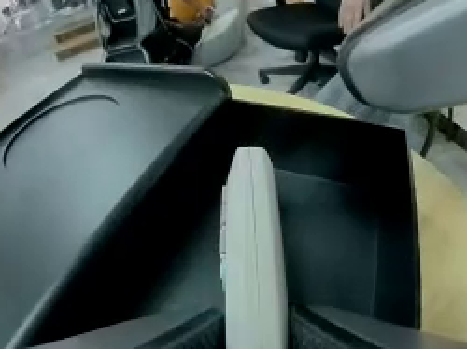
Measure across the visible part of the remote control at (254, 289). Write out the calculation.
Real size ≈ 2.1 cm
Edges: (225, 291), (287, 288)
Size in pixels = √((287 - 225)² + (291 - 288)²) = 62 px
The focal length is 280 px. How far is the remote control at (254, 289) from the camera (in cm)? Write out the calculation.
Distance = focal length × real size / size in pixels = 280 × 2.1 / 62 = 9.5 cm
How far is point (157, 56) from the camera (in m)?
1.537
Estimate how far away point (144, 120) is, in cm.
17.8
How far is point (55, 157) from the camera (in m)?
0.160
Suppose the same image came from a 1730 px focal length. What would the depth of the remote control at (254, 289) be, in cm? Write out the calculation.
Distance = focal length × real size / size in pixels = 1730 × 2.1 / 62 = 58.6 cm
